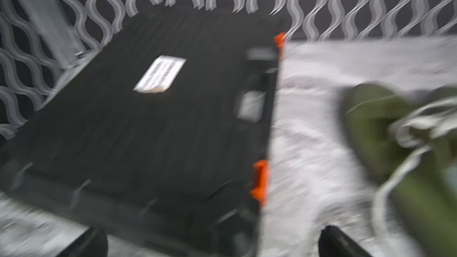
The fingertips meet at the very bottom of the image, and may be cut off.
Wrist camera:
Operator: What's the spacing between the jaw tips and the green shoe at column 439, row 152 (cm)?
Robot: Distance is 23.7 cm.
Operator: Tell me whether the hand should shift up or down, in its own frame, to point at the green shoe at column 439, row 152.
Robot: The gripper should go down.
